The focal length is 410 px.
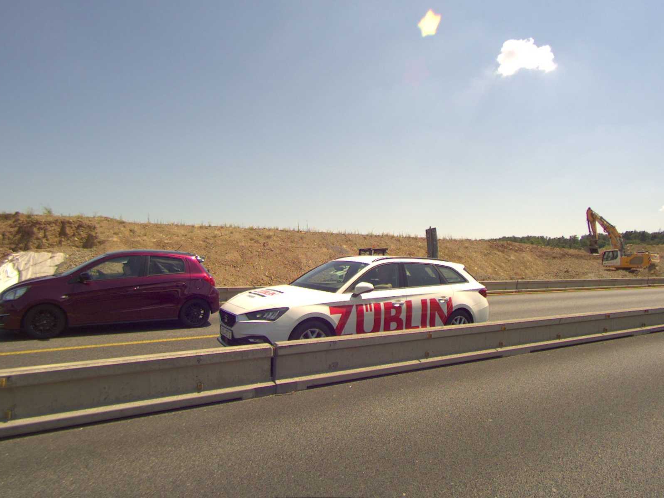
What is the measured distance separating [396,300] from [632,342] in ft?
15.2

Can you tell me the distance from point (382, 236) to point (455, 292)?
46298 mm

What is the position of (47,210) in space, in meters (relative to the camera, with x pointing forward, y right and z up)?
(38.06, -26.97, 3.52)

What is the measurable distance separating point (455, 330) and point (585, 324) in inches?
134

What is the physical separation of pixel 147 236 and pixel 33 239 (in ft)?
29.4

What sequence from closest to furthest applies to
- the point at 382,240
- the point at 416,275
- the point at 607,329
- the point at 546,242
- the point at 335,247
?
the point at 416,275 → the point at 607,329 → the point at 335,247 → the point at 382,240 → the point at 546,242

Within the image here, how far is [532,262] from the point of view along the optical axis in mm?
61338

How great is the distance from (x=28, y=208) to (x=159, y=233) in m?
12.1

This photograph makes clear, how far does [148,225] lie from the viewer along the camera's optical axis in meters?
38.3

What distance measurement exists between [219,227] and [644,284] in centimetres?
3482

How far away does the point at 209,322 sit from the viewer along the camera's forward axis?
26.7 ft

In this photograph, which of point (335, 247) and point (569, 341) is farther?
point (335, 247)

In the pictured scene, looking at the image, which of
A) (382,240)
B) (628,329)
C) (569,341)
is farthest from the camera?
(382,240)

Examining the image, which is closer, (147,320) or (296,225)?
(147,320)

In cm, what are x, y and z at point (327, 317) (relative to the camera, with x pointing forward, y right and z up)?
(538, -6, -87)

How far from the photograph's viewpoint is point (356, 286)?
19.3 ft

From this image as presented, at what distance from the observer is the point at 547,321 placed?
22.8 feet

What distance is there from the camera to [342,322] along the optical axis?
549cm

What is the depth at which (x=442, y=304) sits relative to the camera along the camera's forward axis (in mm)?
6403

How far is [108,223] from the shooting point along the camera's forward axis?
120 feet

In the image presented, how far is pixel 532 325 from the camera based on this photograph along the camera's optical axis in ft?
22.2

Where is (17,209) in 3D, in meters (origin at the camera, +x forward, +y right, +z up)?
(37.40, -29.35, 3.50)

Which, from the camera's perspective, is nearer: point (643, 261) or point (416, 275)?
point (416, 275)
